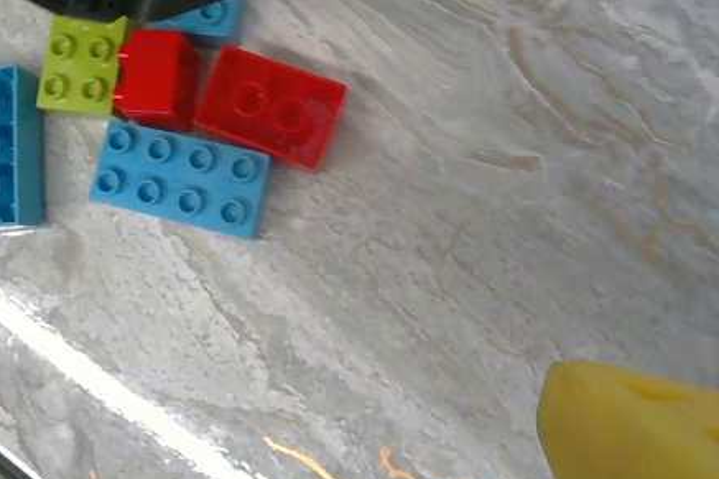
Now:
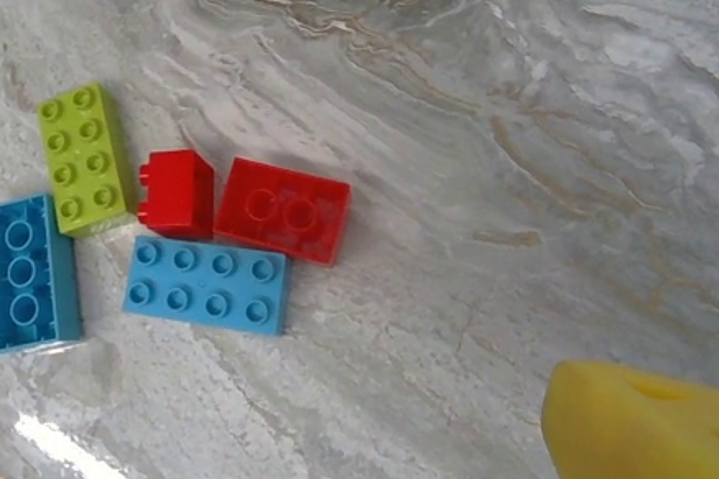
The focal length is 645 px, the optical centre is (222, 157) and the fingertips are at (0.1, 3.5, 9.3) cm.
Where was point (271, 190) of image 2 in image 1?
[261, 85]
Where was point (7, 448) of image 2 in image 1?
out of view
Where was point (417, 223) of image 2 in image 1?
[412, 135]
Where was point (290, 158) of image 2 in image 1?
[285, 52]
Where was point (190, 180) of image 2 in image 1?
[173, 65]
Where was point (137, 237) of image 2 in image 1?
[110, 122]
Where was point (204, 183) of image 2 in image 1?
[189, 70]
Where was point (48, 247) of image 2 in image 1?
[14, 124]
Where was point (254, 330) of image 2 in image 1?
[227, 231]
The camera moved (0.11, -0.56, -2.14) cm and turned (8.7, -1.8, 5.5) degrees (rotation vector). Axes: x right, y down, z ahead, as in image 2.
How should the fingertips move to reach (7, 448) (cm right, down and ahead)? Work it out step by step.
In image 1: out of view, so can't triangulate
Depth by eye ~ 27.6 cm
Right of the camera ~ -9.3 cm
Down from the camera ~ 12.6 cm
From the fingertips = (right, down, depth) - fingertips = (-9.3, 12.6, 27.6) - (0.1, 3.5, 9.3) = (-9.4, 9.1, 18.3) cm
Between the fingers? no
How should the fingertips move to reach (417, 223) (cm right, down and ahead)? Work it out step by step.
In image 1: (412, 135)
Lens distortion: small
Corrected for the turn = (412, 135) rotated by (-8.7, 1.8, -5.5) degrees = (437, 214)
Parallax in x = 437 - 417 = 20 px
Pixels from centre = 437 - 222 = 215 px
Depth = (focal length * move right - pixels from centre * move ahead) / parallax = (645 * 0.11 - 215 * (-2.14)) / 20 = (70.95 - (-460.1)) / 20 = 531.05 / 20 = 26.6 cm
Right of the camera = (x - centre x) * depth / focal length = (417 - 222) * 26.6 / 645 = 8.0 cm
Down from the camera = (y - centre y) * depth / focal length = (223 - 157) * 26.6 / 645 = 2.7 cm
From the fingertips = (right, down, depth) - fingertips = (8.0, 2.7, 26.6) - (0.1, 3.5, 9.3) = (7.9, -0.8, 17.3) cm
Between the fingers? no
